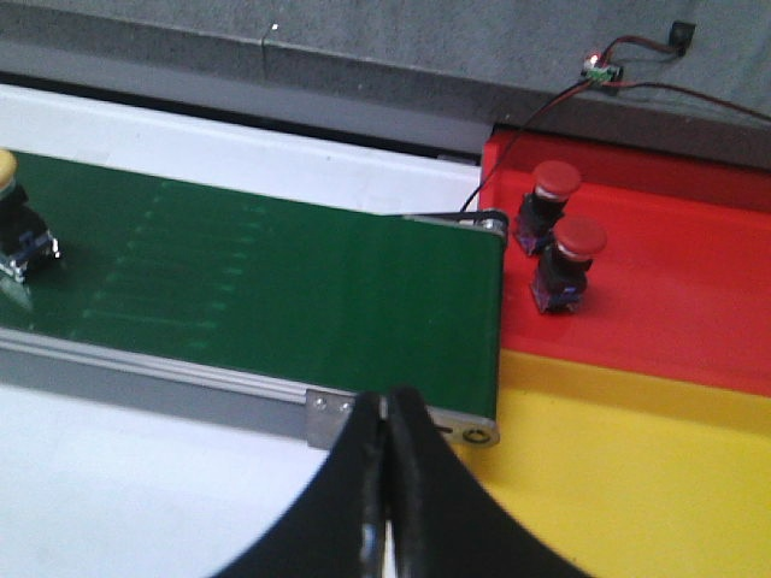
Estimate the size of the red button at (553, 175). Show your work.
Physical size ≈ 3.6 cm
Edges: (536, 167), (577, 187)
Apparent size = sqrt((577 - 536)^2 + (187 - 167)^2) = 46 px
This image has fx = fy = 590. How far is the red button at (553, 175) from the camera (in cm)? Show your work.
Distance from the camera = focal length * physical size / apparent size = 590 * 3.6 / 46 = 46.2 cm
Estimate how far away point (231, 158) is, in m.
0.576
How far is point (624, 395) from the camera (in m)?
0.418
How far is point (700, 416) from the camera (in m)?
0.417
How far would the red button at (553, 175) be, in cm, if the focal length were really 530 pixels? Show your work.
Distance from the camera = focal length * physical size / apparent size = 530 * 3.6 / 46 = 41.5 cm
